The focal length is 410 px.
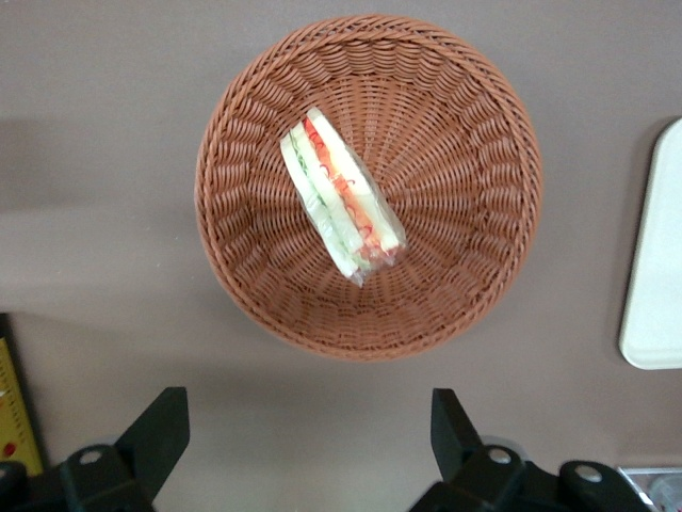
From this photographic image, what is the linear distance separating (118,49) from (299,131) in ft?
0.591

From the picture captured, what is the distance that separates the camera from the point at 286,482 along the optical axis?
512 millimetres

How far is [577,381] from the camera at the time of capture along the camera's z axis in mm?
468

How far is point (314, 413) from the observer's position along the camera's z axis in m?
0.481

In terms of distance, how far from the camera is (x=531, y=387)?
0.470 meters

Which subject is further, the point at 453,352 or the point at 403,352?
the point at 453,352

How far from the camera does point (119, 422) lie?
1.587 ft

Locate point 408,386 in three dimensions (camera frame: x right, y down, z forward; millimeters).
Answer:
(74, 142, 470)

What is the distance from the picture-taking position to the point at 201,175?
1.119 ft

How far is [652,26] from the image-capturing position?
358 mm

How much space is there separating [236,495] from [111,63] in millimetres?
500

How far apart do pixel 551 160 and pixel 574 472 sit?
1.181 feet

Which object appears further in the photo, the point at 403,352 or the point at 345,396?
the point at 345,396

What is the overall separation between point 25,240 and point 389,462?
0.471 meters

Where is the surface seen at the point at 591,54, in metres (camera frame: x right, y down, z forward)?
(0.220, -0.183, 0.364)

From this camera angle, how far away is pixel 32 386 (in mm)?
468

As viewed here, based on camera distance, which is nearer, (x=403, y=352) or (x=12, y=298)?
(x=403, y=352)

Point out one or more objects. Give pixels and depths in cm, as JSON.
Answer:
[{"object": "basket", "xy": [458, 140], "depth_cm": 37.1}, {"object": "sandwich", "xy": [341, 197], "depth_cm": 30.0}]
